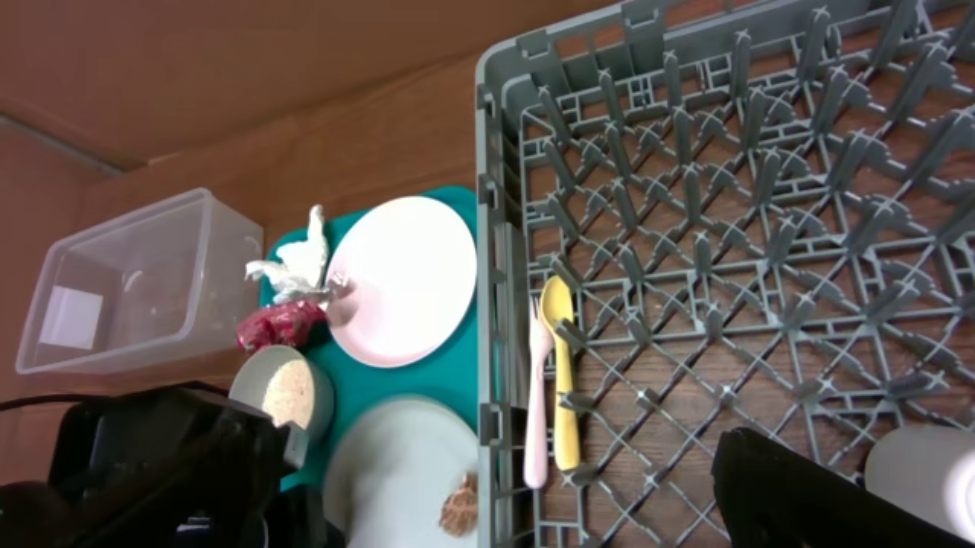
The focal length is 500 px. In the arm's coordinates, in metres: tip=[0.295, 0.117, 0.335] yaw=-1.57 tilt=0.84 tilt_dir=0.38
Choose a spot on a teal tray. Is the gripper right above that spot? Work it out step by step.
Teal tray: at (437, 378)
Spot straight below the gripper: (648, 445)
Error right in the image: about -0.193 m
Error up in the image: about 0.061 m
Image right, in the arm's axes = (cos(yaw), sin(yaw)) = (cos(-1.57), sin(-1.57)) = (0.001, -1.000)
Image up, in the arm's axes = (-sin(yaw), cos(yaw)) = (1.000, 0.001)
Move = error right * image right + error up * image up = -0.193 * (0.001, -1.000) + 0.061 * (1.000, 0.001) = (0.061, 0.193) m
New position = tip + move = (0.295, 0.117) + (0.061, 0.193) = (0.356, 0.310) m
Length of the move = sqrt(0.061^2 + 0.193^2) = 0.202 m
Lined up (within 0.02 m)? 0.202 >= 0.02, so no
